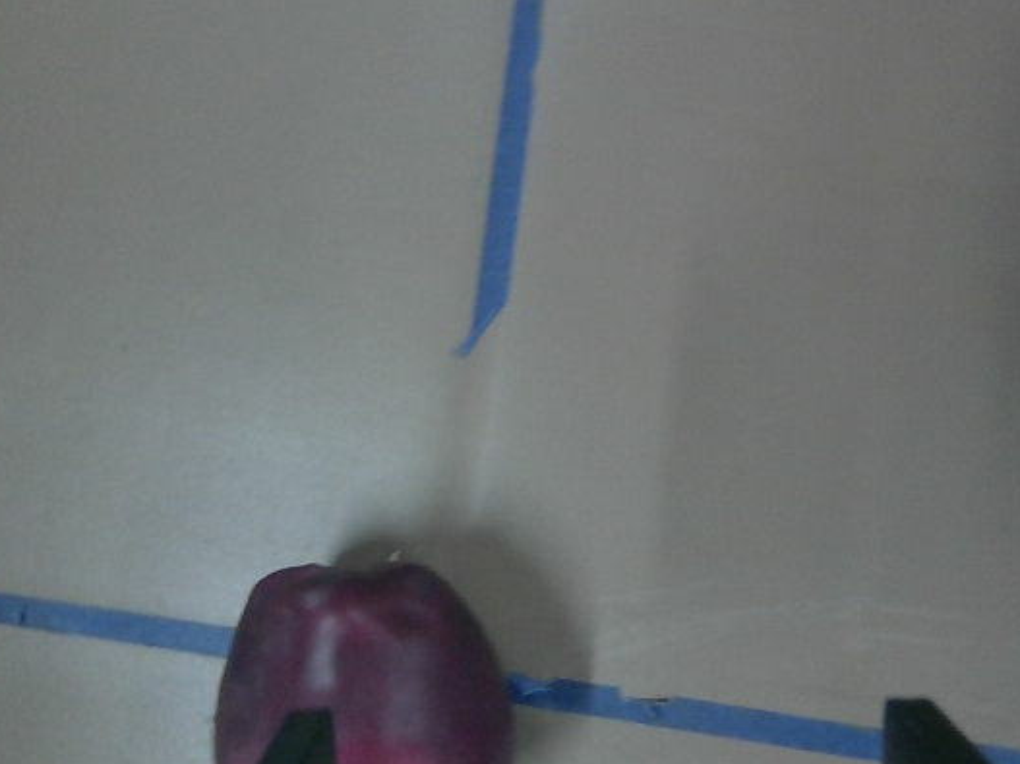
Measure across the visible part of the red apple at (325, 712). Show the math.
True size ≈ 8.1 cm
Opposite edges: (217, 712), (511, 712)
Size in the image = 511 − 217 = 294 px
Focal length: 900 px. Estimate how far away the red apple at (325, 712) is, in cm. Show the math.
Distance = focal length × true size ÷ size in the image = 900 × 8.1 ÷ 294 = 24.8 cm
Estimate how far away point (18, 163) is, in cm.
29.2
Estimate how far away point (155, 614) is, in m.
0.286
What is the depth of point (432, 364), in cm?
28.0
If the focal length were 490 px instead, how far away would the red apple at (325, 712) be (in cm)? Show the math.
Distance = focal length × true size ÷ size in the image = 490 × 8.1 ÷ 294 = 13.5 cm
